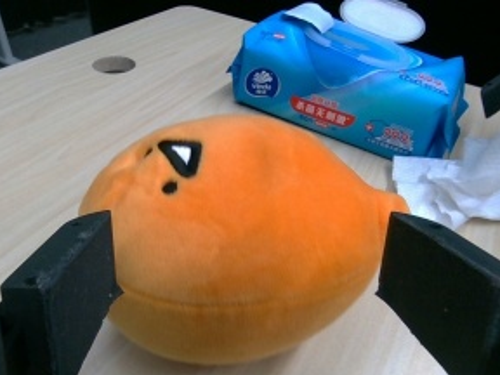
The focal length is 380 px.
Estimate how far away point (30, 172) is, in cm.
29.3
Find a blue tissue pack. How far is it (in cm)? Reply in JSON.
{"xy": [349, 84], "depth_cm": 31.5}
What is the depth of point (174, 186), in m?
0.136
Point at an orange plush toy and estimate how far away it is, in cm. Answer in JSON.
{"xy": [249, 219], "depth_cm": 13.2}
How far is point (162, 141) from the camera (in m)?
0.152
